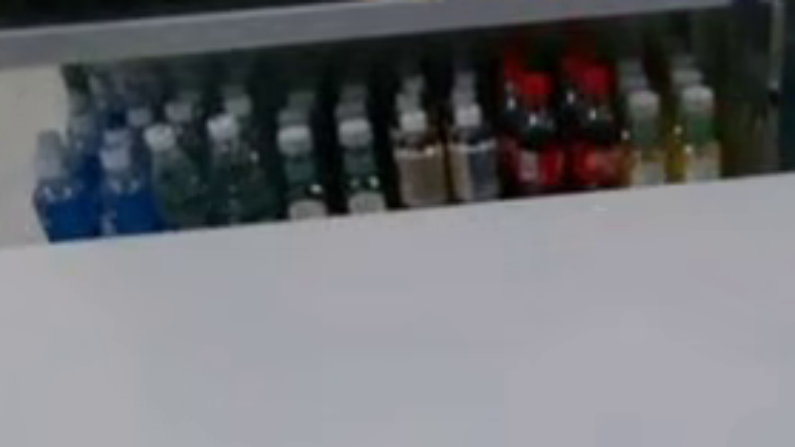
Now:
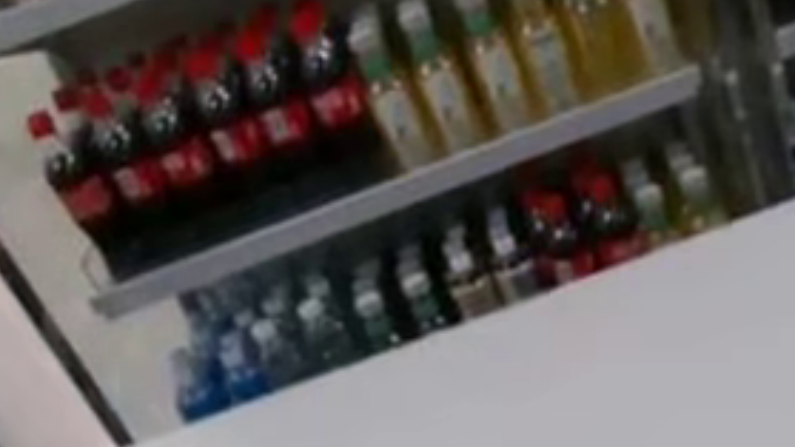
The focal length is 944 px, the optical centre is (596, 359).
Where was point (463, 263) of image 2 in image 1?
[415, 123]
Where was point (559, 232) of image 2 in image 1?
[534, 118]
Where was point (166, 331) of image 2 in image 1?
[38, 106]
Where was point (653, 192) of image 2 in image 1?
[650, 102]
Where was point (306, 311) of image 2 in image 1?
[217, 129]
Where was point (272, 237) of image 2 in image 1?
[193, 28]
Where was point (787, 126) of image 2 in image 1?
out of view
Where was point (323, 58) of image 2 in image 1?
out of view
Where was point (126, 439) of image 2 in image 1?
out of view
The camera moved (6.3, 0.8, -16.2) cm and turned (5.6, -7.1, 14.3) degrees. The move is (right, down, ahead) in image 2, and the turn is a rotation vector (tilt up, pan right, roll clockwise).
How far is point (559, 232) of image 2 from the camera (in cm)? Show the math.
Match in image 1: (534, 118)
Lens distortion: small
With the camera's turn undone = (534, 118) rotated by (-5.6, 7.1, -14.3) degrees = (605, 222)
Shift in x = 605 - 559 = 46 px
Pixels from centre = 605 - 596 = 9 px
Depth = (focal length * move right - pixels from centre * move ahead) / shift = (944 * 6.3 - 9 * (-16.2)) / 46 = (5947.2 - (-145.8)) / 46 = 6093 / 46 = 132.5 cm
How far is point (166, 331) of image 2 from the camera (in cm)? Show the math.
Match in image 1: (38, 106)
Lens distortion: small
With the camera's turn undone = (38, 106) rotated by (-5.6, 7.1, -14.3) degrees = (161, 334)
Shift in x = 161 - 166 = -5 px, too small to triangulate
Estimated depth ~ 168.4 cm
